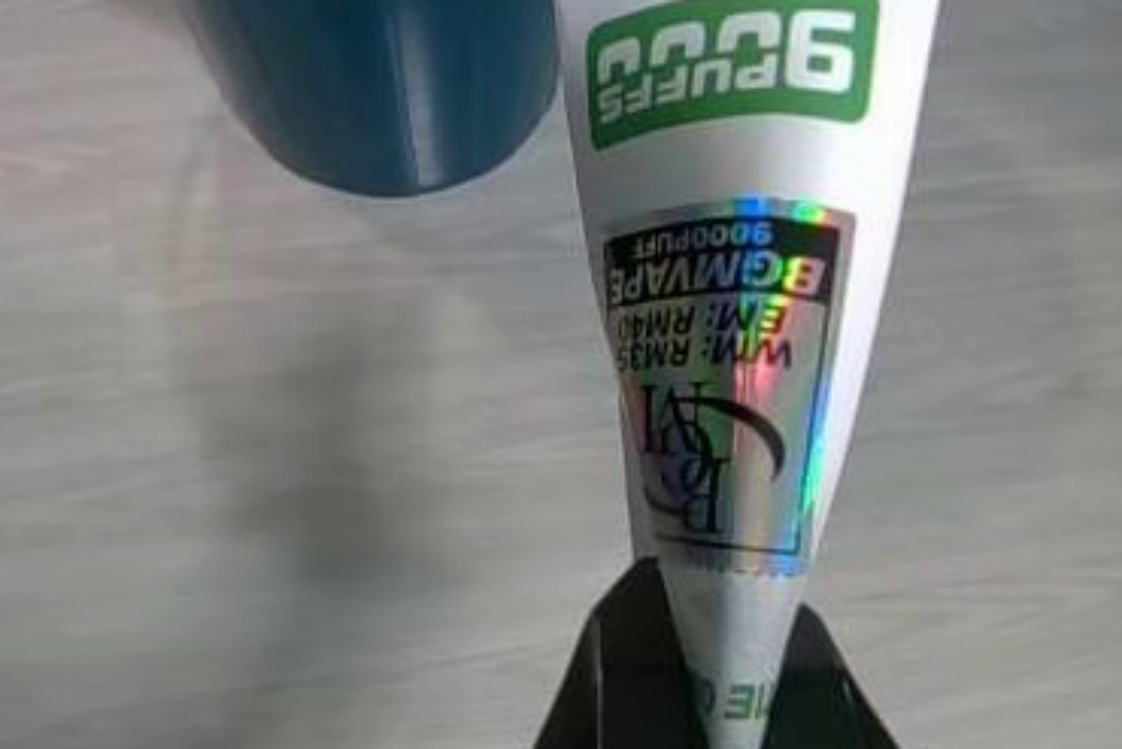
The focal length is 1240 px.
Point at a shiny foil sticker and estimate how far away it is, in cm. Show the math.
Location: (720, 292)
Edge pixels: (688, 558), (733, 203)
Span in the image = sqrt((733 - 688)**2 + (558 - 203)**2) = 358 px
True span ~ 2.1 cm
Depth = focal length * true span / span in the image = 1240 * 2.1 / 358 = 7.3 cm
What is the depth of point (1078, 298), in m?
0.821
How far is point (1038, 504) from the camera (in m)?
0.768
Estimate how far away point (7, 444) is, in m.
0.740
